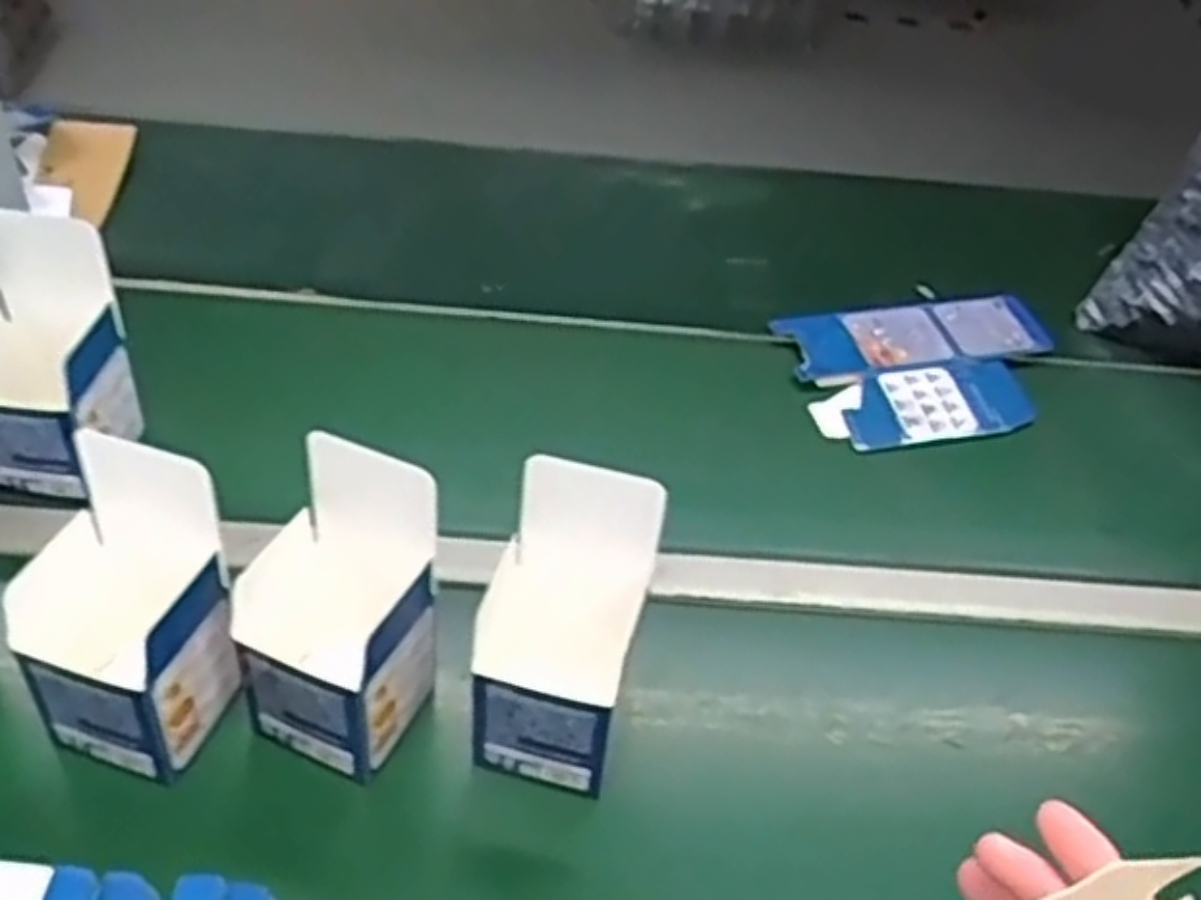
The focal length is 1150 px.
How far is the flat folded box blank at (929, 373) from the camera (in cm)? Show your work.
Opposite edges: (796, 376), (1054, 349)
Actual span ~ 22.4 cm
Span in pixels = sqrt((1054 - 796)**2 + (376 - 349)**2) = 259 px
Distance from the camera = focal length * actual span / span in pixels = 1150 * 22.4 / 259 = 99.5 cm
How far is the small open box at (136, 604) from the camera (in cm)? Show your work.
Opposite edges: (116, 436), (118, 768)
Actual span ~ 18.5 cm
Span in pixels = sqrt((118 - 116)**2 + (768 - 436)**2) = 332 px
Distance from the camera = focal length * actual span / span in pixels = 1150 * 18.5 / 332 = 64.1 cm
